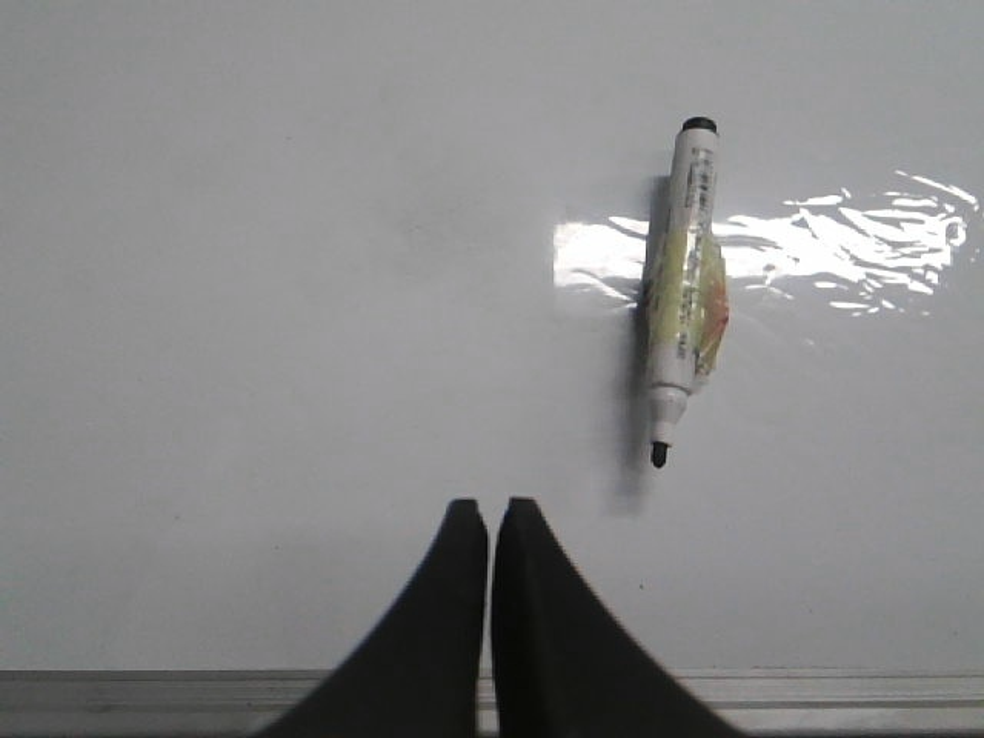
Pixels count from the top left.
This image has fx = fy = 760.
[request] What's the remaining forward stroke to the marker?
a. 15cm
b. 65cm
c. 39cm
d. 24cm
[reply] a.
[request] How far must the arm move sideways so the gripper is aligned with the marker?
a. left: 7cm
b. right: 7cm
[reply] b.
